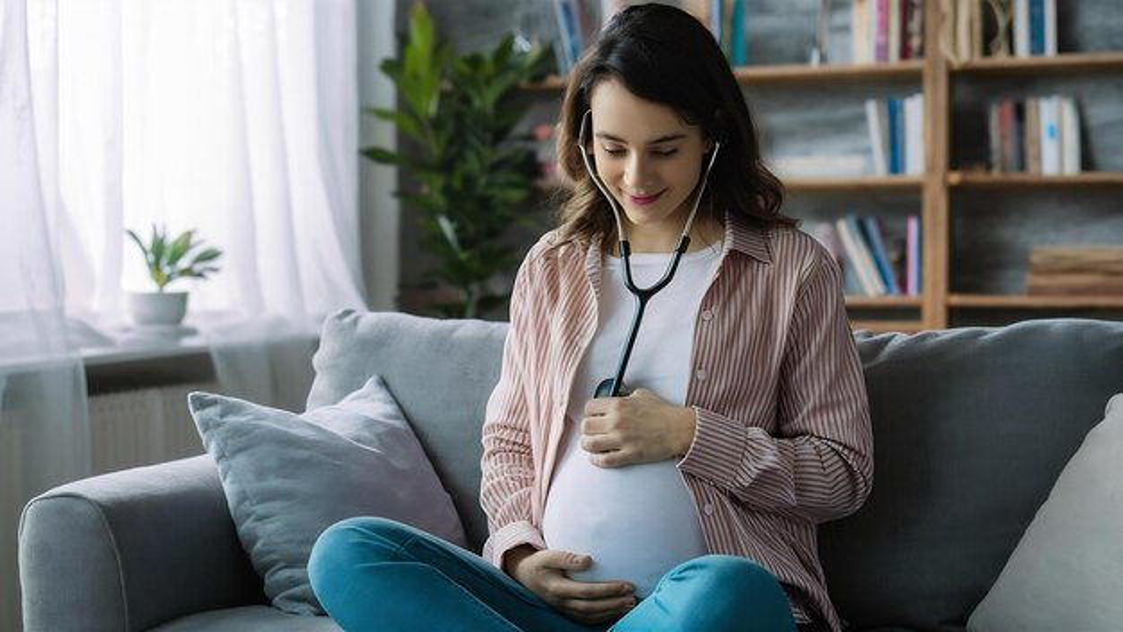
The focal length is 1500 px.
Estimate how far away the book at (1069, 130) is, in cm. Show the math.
Edge pixels: (1068, 96), (1072, 174)
Physical span: about 20.4 cm
Span in the image = sqrt((1072 - 1068)^2 + (174 - 96)^2) = 78 px
Distance from the camera = focal length * physical span / span in the image = 1500 * 20.4 / 78 = 392.3 cm
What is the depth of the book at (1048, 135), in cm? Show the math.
Edge pixels: (1049, 96), (1050, 174)
Physical span: about 20.7 cm
Span in the image = sqrt((1050 - 1049)^2 + (174 - 96)^2) = 78 px
Distance from the camera = focal length * physical span / span in the image = 1500 * 20.7 / 78 = 398.1 cm
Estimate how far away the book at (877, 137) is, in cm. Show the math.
Edge pixels: (875, 98), (882, 175)
Physical span: about 21.2 cm
Span in the image = sqrt((882 - 875)^2 + (175 - 98)^2) = 77 px
Distance from the camera = focal length * physical span / span in the image = 1500 * 21.2 / 77 = 413.0 cm
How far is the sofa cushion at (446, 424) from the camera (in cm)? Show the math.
Edge pixels: (475, 320), (475, 550)
Physical span: about 33.8 cm
Span in the image = 550 - 320 = 230 px
Distance from the camera = focal length * physical span / span in the image = 1500 * 33.8 / 230 = 220.4 cm
